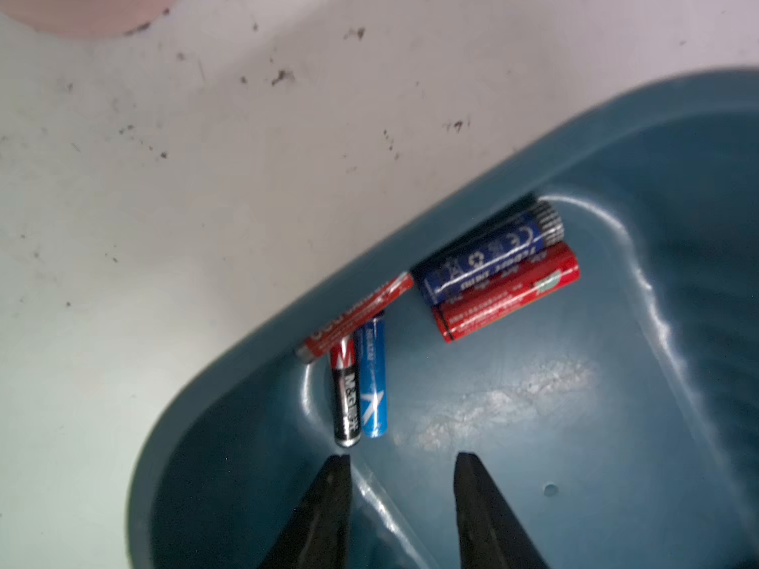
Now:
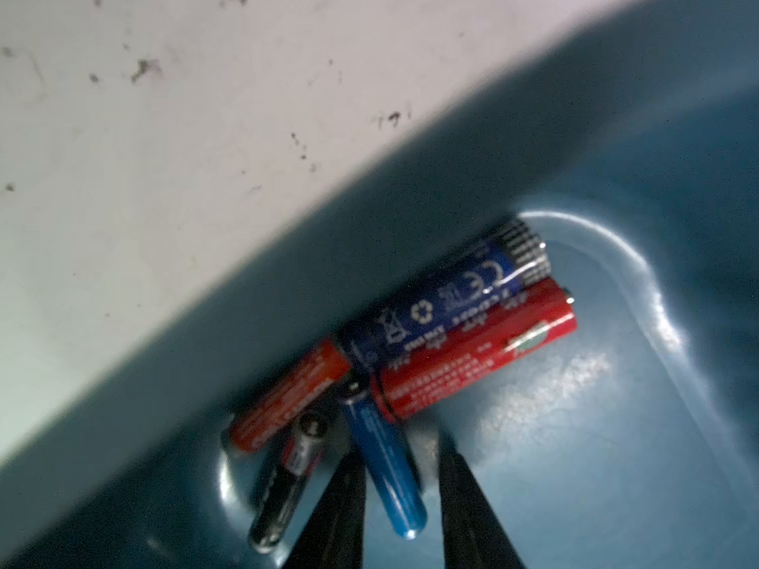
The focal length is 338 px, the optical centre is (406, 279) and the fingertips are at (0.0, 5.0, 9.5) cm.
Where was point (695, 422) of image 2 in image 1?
[655, 358]
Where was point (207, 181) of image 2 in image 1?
[317, 160]
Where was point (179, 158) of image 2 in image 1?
[299, 142]
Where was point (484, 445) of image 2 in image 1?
[505, 371]
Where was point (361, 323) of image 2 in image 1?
[433, 267]
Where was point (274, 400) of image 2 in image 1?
[351, 315]
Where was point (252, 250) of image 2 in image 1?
[345, 213]
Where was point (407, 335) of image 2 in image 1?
[464, 276]
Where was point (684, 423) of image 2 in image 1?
[649, 358]
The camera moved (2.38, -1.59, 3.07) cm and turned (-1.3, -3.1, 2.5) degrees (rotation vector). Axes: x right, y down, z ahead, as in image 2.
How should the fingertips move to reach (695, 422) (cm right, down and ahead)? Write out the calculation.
Same point in image 1: (655, 358)
Lens distortion: small
With the camera's turn undone = (655, 358) rotated by (1.3, 3.1, -2.5) degrees = (686, 341)
Parallax in y = 341 - 422 = -81 px
Pixels from centre = 341 - 279 = 62 px
Depth = (focal length · move down - pixels from centre · move ahead) / parallax = (338 · (-1.59) - 62 · 3.07) / (-81) = (-537.42 - 190.34) / (-81) = -727.76 / (-81) = 9.0 cm
Right of the camera ≈ 7.7 cm
Down from the camera ≈ 3.6 cm
From the fingertips = (right, down, depth) - fingertips = (7.7, 3.6, 9.0) - (0.0, 5.0, 9.5) = (7.7, -1.4, -0.5) cm
If I closed now, would that point be between the fingertips? no
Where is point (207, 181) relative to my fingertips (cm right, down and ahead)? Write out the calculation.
Same point in image 1: (317, 160)
Lens distortion: small
With the camera's turn undone = (317, 160) rotated by (1.3, 3.1, -2.5) degrees = (330, 157)
Parallax in x = 330 - 207 = 123 px
Pixels from centre = 330 - 406 = -76 px
Depth = (focal length · move right - pixels from centre · move ahead) / parallax = (338 · 2.38 - (-76) · 3.07) / 123 = (804.44 - (-233.32)) / 123 = 1037.76 / 123 = 8.4 cm
Right of the camera ≈ -5.0 cm
Down from the camera ≈ -2.3 cm
From the fingertips = (right, down, depth) - fingertips = (-5.0, -2.3, 8.4) - (0.0, 5.0, 9.5) = (-5.0, -7.3, -1.1) cm
If I closed now, would that point be between the fingertips? no
